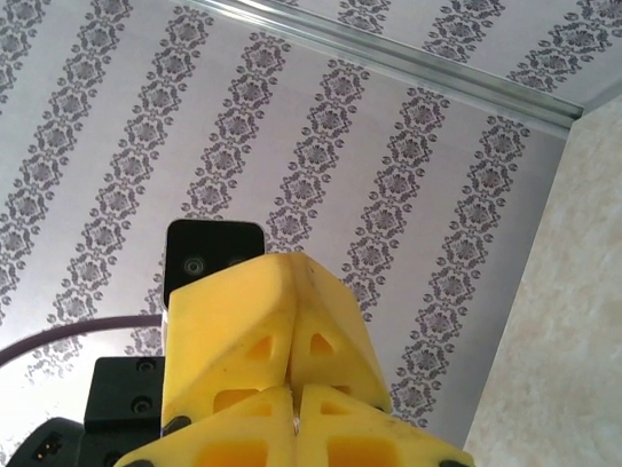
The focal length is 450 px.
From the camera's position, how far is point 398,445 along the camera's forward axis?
6.8cm

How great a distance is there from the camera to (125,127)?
0.716 metres

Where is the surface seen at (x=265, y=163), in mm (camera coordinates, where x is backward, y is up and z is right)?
(-712, 111, -73)

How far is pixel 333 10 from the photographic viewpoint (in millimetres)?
677

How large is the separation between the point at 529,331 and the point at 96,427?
54.2 cm

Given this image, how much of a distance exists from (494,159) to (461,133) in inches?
2.59

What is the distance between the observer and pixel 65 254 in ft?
2.291

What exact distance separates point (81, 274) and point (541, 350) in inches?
25.70

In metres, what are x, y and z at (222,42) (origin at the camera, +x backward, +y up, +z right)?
(-0.729, 0.310, -0.144)

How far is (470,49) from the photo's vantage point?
652mm

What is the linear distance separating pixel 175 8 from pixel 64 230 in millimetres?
405

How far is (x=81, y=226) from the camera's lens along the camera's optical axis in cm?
70.2

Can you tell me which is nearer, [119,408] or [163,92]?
[119,408]

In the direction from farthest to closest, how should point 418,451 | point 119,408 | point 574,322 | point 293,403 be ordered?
point 574,322 → point 119,408 → point 293,403 → point 418,451

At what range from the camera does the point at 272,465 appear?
6.3cm

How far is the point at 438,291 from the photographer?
2.279 feet

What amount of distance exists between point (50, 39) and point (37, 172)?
22.4 centimetres

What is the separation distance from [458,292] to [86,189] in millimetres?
607

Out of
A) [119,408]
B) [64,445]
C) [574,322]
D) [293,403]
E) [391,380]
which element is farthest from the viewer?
[391,380]

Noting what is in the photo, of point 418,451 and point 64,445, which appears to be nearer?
point 418,451

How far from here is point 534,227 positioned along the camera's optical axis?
2.306ft

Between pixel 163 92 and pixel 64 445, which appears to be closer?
pixel 64 445

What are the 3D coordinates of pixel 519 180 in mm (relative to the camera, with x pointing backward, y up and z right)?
(-709, 83, 323)
